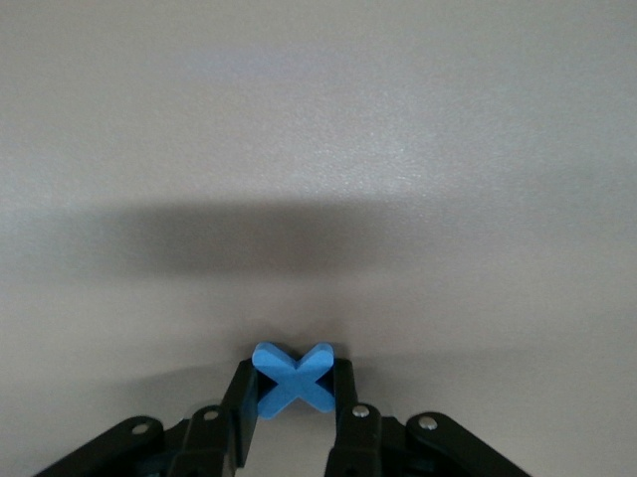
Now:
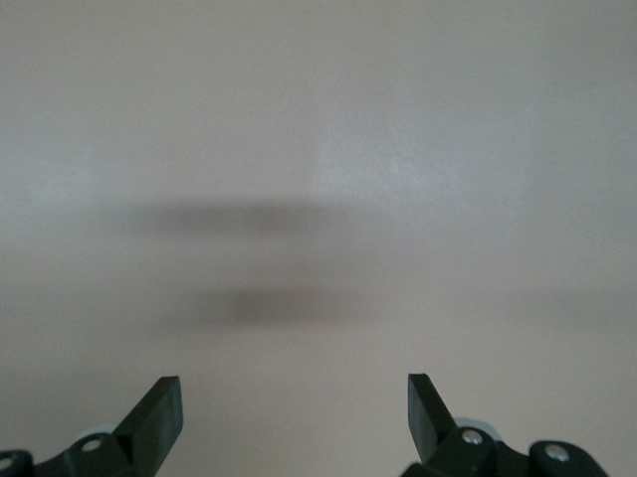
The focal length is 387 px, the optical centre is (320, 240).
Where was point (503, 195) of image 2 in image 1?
[334, 40]
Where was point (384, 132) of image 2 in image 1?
out of view
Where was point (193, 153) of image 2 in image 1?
out of view
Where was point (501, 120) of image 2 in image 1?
out of view
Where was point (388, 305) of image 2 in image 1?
[108, 315]
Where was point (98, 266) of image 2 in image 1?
out of view
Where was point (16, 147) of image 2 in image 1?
out of view
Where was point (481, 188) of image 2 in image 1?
[281, 27]
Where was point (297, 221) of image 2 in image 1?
out of view
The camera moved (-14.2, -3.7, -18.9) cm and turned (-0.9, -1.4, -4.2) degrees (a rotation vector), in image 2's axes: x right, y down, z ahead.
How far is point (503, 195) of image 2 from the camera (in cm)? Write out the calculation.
In image 1: (334, 40)
Lens distortion: small
With the camera's turn undone = (334, 40) rotated by (0.9, 1.4, 4.2) degrees = (359, 34)
Disparity in y = 34 - 195 = -161 px
Pixels from centre = 34 - 240 = -206 px
Depth = (focal length · move down - pixels from centre · move ahead) / disparity = (387 · (-3.7) - (-206) · (-18.9)) / (-161) = (-1431.9 - 3893.4) / (-161) = -5325.3 / (-161) = 33.1 cm
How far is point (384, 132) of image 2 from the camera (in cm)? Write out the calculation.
In image 1: out of view, so can't triangulate
Depth ≈ 32.5 cm
